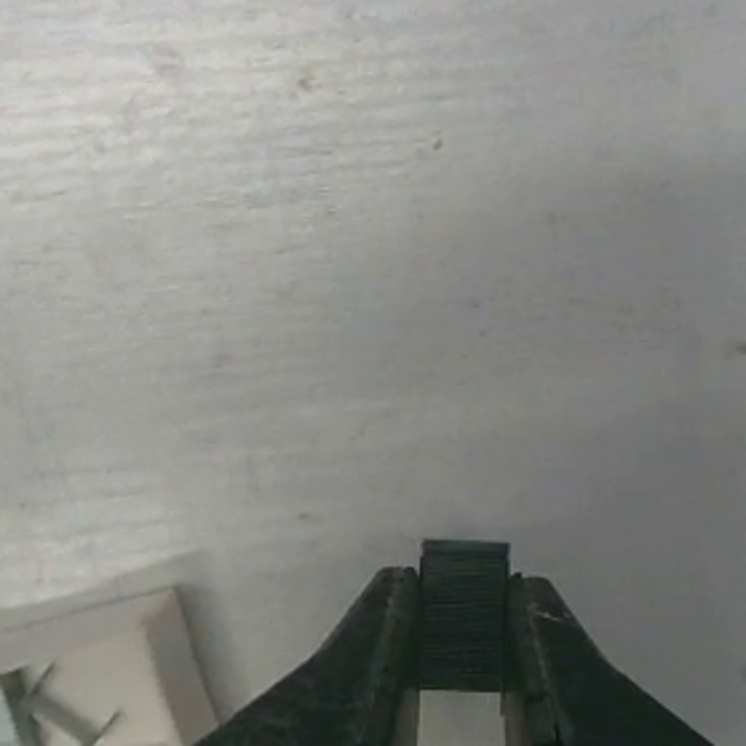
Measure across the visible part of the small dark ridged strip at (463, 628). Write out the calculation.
Real span ≈ 2.2 cm
Edge pixels: (463, 541), (463, 691)
Apparent span = 691 - 541 = 150 px
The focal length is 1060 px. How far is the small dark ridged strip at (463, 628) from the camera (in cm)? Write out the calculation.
Depth = focal length × real span / apparent span = 1060 × 2.2 / 150 = 15.5 cm
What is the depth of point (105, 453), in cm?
15.3
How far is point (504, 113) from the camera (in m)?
0.145
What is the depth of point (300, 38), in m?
0.141
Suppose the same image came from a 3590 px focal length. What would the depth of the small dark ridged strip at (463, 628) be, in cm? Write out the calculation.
Depth = focal length × real span / apparent span = 3590 × 2.2 / 150 = 52.7 cm
